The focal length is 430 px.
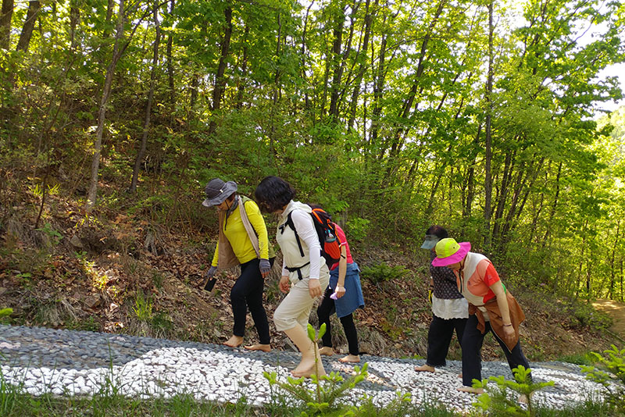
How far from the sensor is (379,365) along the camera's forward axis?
5648mm

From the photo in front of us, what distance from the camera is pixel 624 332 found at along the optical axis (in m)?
14.9

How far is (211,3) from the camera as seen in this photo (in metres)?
9.22

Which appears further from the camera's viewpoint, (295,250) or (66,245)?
(66,245)

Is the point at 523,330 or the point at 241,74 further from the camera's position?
the point at 523,330

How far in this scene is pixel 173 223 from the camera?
30.3ft

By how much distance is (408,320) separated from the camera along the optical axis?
33.0 feet

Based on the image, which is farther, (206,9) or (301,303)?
(206,9)

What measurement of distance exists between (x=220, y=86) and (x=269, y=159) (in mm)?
3099

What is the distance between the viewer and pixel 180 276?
789 centimetres

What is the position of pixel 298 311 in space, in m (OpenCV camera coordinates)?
(-0.14, 0.97, 4.02)

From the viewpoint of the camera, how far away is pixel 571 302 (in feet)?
53.4

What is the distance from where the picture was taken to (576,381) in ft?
20.6

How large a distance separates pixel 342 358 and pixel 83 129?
7.03 meters

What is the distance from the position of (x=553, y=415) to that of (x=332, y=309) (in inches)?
113

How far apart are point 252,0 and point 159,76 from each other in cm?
268

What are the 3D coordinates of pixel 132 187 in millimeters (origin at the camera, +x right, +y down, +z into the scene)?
(-4115, -491, 9812)

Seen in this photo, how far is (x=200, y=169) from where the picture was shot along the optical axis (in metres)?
9.12

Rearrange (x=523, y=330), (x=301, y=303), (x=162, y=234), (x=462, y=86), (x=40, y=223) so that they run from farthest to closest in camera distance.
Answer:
(x=462, y=86), (x=523, y=330), (x=162, y=234), (x=40, y=223), (x=301, y=303)

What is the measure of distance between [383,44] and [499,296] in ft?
38.1

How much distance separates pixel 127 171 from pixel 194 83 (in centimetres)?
268

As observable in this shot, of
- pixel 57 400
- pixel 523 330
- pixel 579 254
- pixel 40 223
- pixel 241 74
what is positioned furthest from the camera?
pixel 579 254

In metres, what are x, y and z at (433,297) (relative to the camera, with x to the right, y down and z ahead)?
(1.59, 1.18, 5.64)
